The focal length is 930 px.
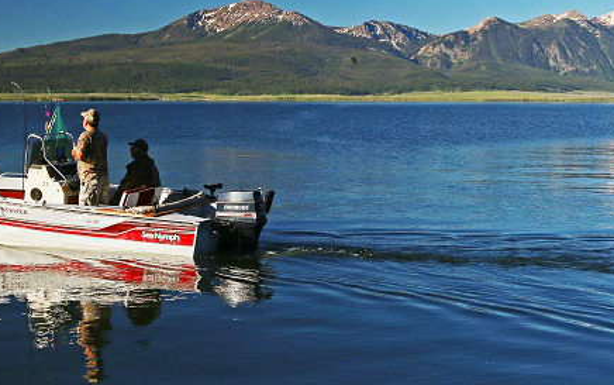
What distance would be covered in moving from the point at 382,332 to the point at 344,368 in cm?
209

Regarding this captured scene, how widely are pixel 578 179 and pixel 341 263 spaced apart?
2311 cm

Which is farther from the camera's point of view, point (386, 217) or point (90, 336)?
point (386, 217)

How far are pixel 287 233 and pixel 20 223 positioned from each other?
22.1 feet

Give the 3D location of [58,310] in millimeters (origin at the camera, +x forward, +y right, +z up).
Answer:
(16534, -4412, -2103)

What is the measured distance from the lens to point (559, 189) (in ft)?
117

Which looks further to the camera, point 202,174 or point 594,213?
point 202,174

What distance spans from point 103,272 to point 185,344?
6.23m

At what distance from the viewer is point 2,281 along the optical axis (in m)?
19.3

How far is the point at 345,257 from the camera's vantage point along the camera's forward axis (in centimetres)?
2080

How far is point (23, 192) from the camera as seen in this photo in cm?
2410

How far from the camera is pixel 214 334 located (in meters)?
15.0

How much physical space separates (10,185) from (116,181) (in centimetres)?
1579

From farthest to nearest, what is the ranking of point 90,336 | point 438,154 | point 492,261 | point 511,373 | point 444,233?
point 438,154 > point 444,233 > point 492,261 > point 90,336 > point 511,373

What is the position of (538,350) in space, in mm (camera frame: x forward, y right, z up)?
(13661, 3455, -2351)

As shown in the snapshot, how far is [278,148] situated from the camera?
6488 centimetres

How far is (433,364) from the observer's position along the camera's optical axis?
13049 millimetres

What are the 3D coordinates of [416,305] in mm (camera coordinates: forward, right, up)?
(16556, 1961, -2024)

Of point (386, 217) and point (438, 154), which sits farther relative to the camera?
point (438, 154)

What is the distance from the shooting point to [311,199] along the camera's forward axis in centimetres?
3259

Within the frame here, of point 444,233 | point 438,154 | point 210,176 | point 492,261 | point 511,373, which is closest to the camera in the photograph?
point 511,373

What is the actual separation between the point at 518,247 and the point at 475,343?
321 inches

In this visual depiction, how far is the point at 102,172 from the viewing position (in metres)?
21.4
